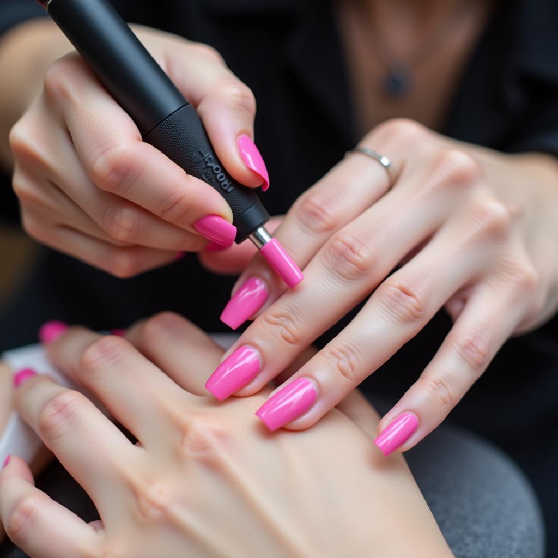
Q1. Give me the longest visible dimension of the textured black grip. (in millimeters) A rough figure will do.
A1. 39 mm

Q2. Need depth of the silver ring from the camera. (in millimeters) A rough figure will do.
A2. 290 mm

